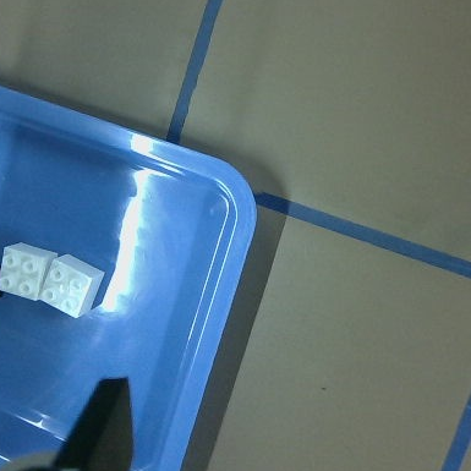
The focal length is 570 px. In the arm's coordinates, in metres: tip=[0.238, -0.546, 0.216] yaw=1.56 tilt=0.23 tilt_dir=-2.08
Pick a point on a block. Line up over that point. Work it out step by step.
Block: at (26, 262)
Going straight down, the gripper lands at: (346, 268)
Gap right in the picture ≈ -0.220 m
Gap up in the picture ≈ 0.006 m
Picture right, in the arm's axes = (cos(yaw), sin(yaw)) = (cos(1.56), sin(1.56)) = (0.011, 1.000)
Picture up, in the arm's axes = (-sin(yaw), cos(yaw)) = (-1.000, 0.011)
Move = gap right × picture right + gap up × picture up = -0.220 × (0.011, 1.000) + 0.006 × (-1.000, 0.011) = (-0.008, -0.220) m
Target = tip + move = (0.238, -0.546) + (-0.008, -0.220) = (0.230, -0.766) m
Distance to move = √((-0.008)² + (-0.220)²) = 0.220 m
Lined up before the move (within 0.02 m)? 0.220 ≥ 0.02, so no
